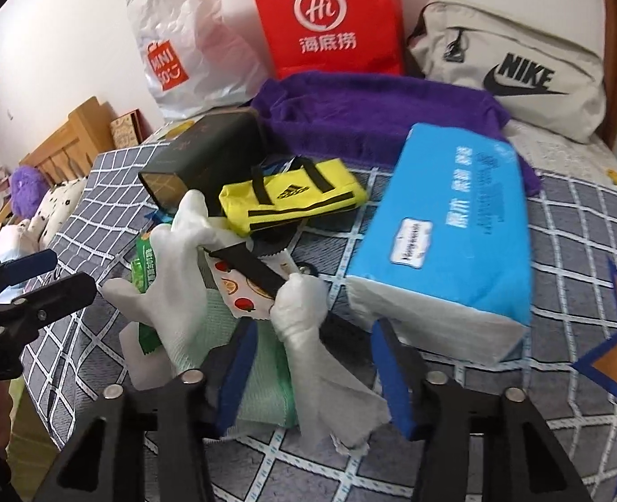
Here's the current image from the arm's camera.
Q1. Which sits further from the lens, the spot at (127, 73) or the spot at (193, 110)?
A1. the spot at (127, 73)

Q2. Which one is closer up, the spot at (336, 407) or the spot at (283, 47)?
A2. the spot at (336, 407)

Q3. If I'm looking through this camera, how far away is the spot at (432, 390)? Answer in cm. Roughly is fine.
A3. 7 cm

